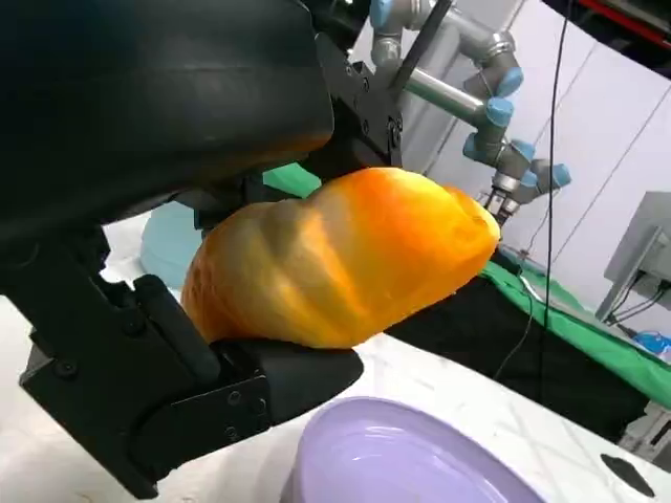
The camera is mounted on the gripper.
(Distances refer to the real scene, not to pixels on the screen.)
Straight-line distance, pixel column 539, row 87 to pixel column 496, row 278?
1312 mm

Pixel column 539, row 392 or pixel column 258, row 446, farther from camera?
pixel column 539, row 392

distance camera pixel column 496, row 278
750 mm

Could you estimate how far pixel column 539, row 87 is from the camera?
1694 mm

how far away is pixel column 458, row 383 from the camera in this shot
509 mm

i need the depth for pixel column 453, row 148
1746 mm

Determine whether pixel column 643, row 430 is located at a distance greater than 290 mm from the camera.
yep

